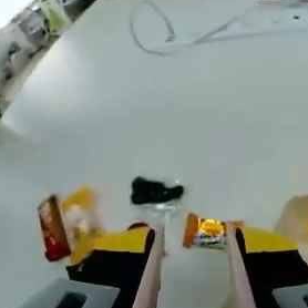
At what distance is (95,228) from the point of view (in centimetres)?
21.2

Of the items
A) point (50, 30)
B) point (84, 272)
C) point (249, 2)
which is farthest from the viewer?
point (50, 30)

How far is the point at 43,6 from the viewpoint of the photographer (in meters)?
2.969

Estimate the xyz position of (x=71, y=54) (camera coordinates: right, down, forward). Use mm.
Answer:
(-212, -232, 517)

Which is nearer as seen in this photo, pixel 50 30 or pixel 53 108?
pixel 53 108

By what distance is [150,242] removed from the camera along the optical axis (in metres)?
0.094

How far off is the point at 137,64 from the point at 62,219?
0.244m

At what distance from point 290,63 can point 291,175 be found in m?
0.133

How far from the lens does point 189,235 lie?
17.3cm

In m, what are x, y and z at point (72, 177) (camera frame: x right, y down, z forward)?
(-0.100, 0.031, 0.276)

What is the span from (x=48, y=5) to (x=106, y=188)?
3.922 m

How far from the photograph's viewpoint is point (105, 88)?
0.347m

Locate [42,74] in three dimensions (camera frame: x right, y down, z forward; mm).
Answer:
(-302, -194, 546)

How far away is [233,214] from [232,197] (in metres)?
0.014

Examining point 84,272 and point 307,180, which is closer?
point 84,272

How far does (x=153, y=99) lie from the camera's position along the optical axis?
0.917 feet

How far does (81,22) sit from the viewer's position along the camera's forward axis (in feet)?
2.199

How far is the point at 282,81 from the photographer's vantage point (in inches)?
8.05

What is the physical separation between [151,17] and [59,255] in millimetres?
451

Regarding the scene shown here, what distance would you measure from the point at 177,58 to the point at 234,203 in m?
0.218

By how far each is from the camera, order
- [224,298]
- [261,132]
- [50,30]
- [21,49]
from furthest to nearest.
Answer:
[21,49]
[50,30]
[261,132]
[224,298]

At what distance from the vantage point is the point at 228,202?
0.176 meters

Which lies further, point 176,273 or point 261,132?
point 261,132
